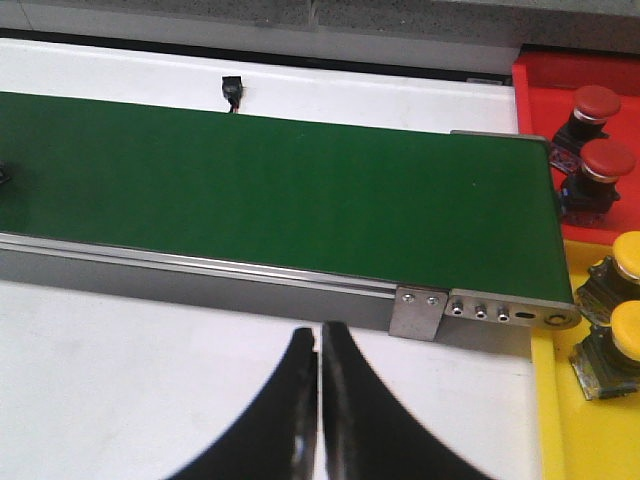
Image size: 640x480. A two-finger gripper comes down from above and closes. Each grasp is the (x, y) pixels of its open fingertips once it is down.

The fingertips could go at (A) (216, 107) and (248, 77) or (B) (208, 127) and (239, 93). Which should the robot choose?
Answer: A

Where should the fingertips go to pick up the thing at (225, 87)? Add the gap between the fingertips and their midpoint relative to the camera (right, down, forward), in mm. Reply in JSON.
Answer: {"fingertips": [[214, 95], [252, 92]], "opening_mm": 42, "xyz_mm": [-92, -148, 545]}

